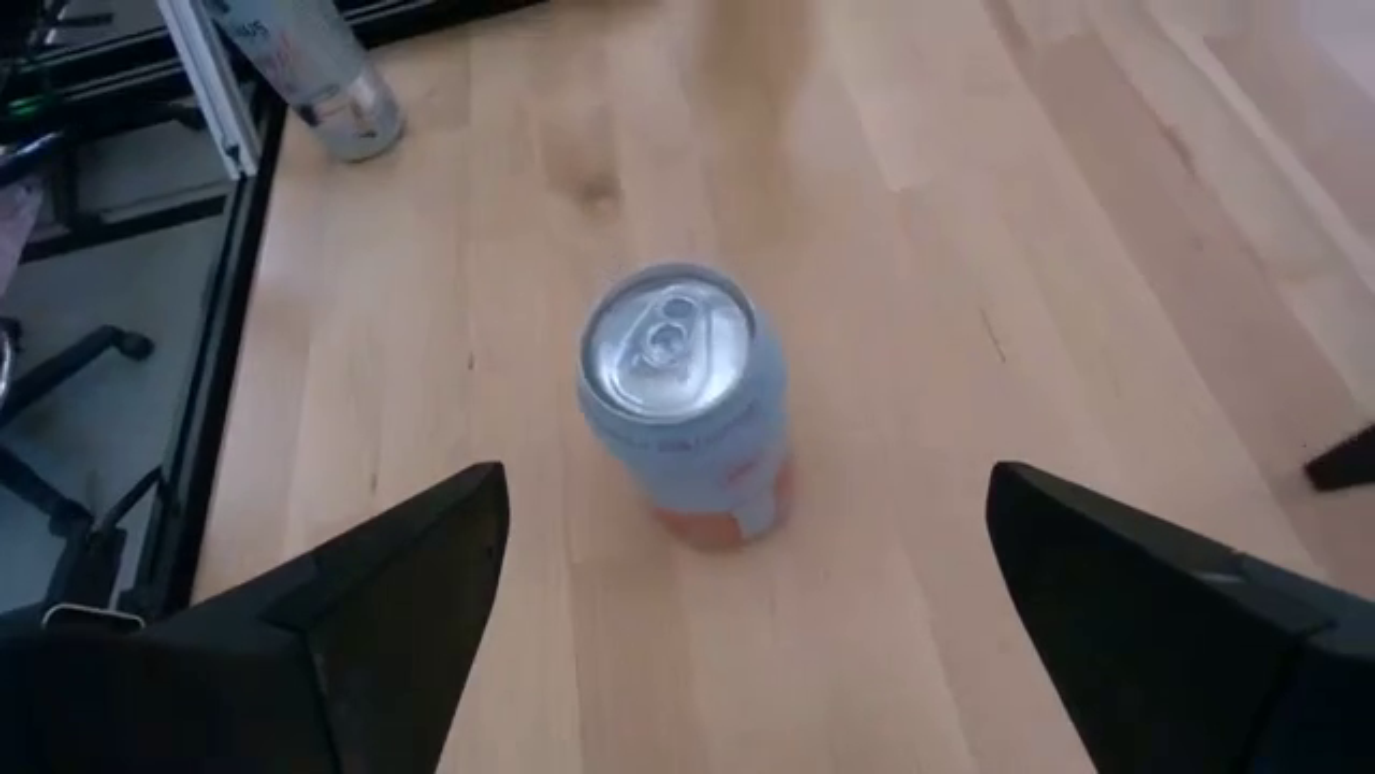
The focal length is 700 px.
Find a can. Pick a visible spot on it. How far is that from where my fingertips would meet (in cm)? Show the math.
Where the fingertips would meet: pixel (756, 506), depth ≈ 10.9 cm
Can: pixel (679, 357), depth ≈ 20.3 cm
Forward = object depth − fingertip depth = 20.3 − 10.9 = 9.4 cm
Right of the fingertips ≈ -1.3 cm
Down from the fingertips ≈ -2.7 cm
Straight-line distance = √(forward² + right² + down²) = √(9.4² + (-1.3)² + (-2.7)²) = 9.9 cm
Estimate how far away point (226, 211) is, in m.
0.45
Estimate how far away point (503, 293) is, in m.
0.38
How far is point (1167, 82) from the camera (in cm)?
37.0
